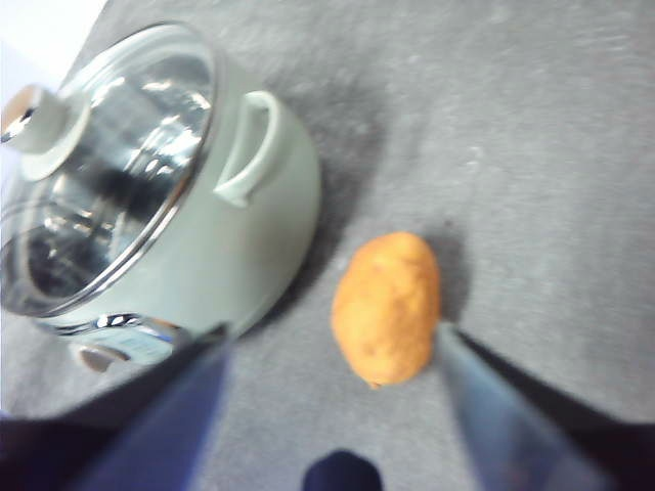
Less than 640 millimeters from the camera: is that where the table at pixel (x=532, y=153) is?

yes

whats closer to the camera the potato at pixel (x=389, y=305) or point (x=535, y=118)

The potato at pixel (x=389, y=305), I think.

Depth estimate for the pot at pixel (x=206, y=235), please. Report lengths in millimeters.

Depth: 283 millimeters.

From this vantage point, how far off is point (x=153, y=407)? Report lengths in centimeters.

The depth is 8.8 centimeters.

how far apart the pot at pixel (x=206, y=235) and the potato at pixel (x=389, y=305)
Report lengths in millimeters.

That's roughly 119 millimeters.

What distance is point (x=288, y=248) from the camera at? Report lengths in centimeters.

Roughly 33.6 centimeters from the viewpoint.

